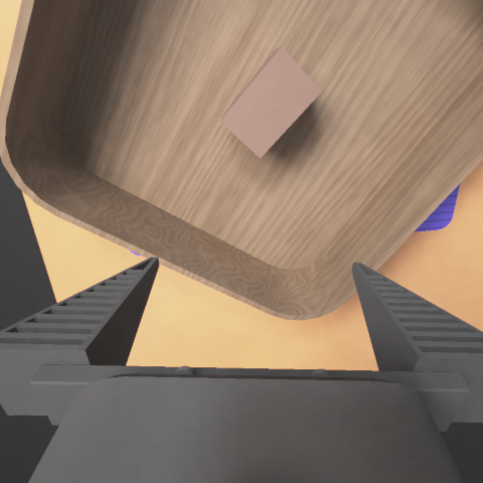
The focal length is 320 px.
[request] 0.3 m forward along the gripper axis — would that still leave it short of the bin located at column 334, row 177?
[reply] no
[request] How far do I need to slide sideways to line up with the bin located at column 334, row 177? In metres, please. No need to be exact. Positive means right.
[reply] +0.07
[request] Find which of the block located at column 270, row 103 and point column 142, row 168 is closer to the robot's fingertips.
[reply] block located at column 270, row 103
